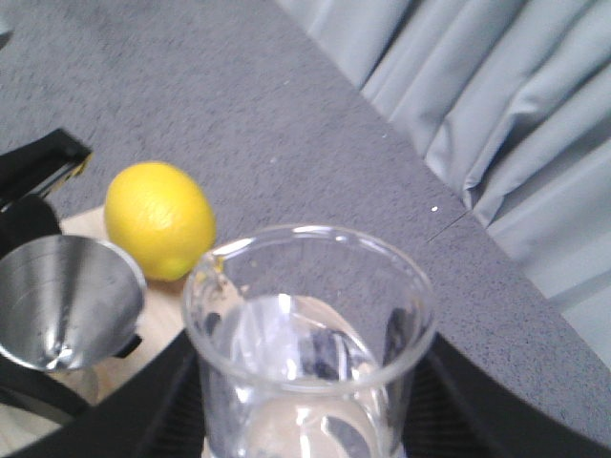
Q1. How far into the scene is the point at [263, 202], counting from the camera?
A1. Roughly 42.0 centimeters.

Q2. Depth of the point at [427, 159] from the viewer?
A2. It's about 57.1 centimeters away.

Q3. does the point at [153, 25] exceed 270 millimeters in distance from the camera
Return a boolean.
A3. True

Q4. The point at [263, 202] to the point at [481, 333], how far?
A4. They're about 24.4 centimeters apart.

